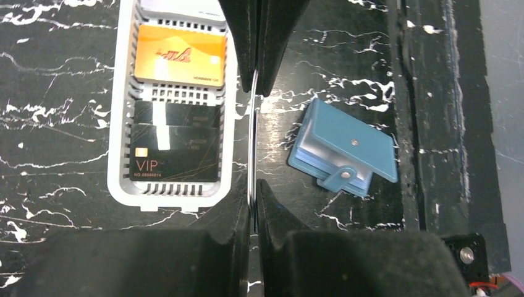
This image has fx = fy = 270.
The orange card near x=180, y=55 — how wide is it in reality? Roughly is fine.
~54 millimetres.
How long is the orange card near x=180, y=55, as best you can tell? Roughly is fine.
~86 millimetres.
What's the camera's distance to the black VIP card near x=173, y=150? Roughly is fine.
~268 millimetres.
